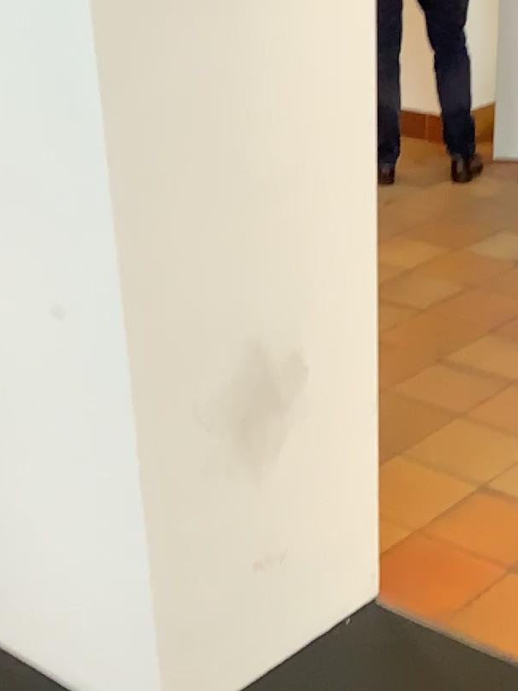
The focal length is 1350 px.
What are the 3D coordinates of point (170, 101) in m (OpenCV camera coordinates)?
(-0.12, -0.34, 1.96)

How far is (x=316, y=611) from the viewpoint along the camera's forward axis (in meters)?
2.55

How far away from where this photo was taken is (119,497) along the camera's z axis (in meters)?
2.17

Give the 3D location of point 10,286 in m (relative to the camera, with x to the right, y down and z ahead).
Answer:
(-0.39, -0.09, 2.16)

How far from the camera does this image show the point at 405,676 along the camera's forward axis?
7.96 feet

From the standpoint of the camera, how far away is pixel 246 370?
223 cm

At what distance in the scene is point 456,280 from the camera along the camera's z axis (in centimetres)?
418

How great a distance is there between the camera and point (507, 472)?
3.08 m

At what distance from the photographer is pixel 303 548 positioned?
248cm

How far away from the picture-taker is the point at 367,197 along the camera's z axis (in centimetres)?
237

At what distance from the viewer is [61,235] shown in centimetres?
203
